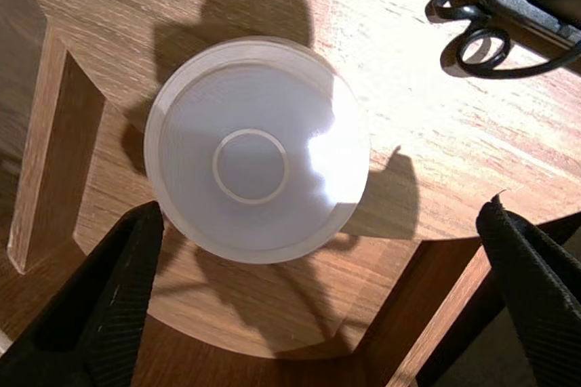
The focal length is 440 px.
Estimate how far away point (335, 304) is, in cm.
34.6
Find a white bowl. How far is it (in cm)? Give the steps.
Location: (257, 148)
Edges: (220, 44), (292, 258)
Span in pixels = sqrt((292 - 220)**2 + (258 - 44)**2) = 226 px
Actual span ~ 7.5 cm
Distance from the camera = focal length * actual span / span in pixels = 440 * 7.5 / 226 = 14.6 cm
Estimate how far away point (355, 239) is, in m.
0.32
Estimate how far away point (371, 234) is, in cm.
21.6
